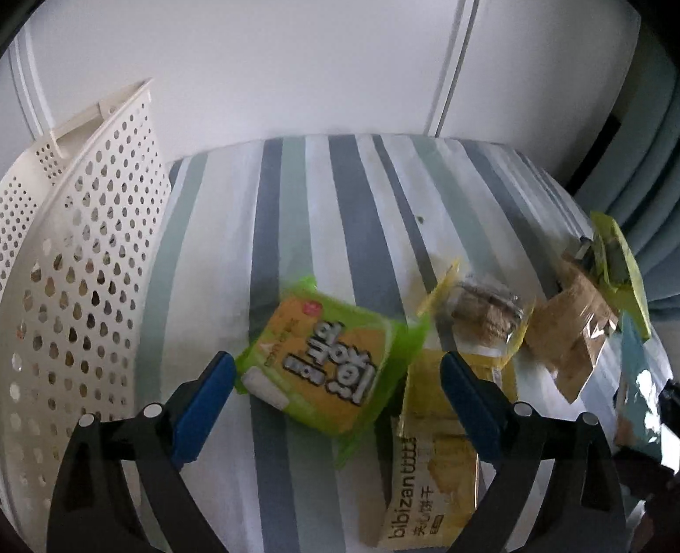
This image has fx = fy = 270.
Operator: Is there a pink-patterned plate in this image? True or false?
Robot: False
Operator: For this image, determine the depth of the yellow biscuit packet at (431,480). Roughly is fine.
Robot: 10 cm
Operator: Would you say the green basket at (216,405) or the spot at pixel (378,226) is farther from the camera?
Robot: I can't spot any green basket.
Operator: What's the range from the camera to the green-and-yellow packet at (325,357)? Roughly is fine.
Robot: 11 cm
